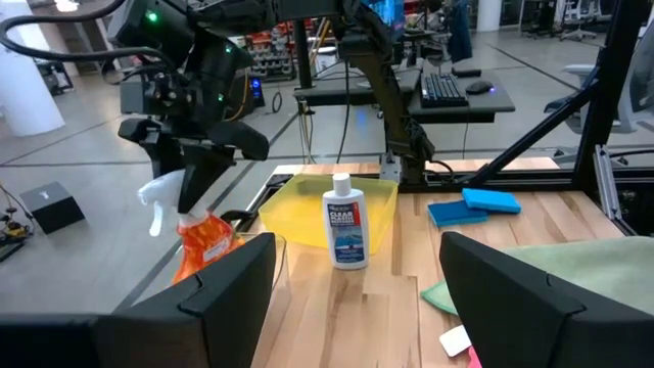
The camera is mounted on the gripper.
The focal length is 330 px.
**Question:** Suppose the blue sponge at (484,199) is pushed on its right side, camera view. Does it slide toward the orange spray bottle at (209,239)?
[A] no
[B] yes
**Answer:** [B]

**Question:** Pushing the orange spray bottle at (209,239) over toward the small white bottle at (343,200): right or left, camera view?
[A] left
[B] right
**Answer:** [B]

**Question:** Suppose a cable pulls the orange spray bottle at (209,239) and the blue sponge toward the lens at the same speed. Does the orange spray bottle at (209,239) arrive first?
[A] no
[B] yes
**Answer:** [B]

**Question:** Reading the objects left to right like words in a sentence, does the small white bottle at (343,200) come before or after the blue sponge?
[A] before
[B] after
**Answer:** [A]

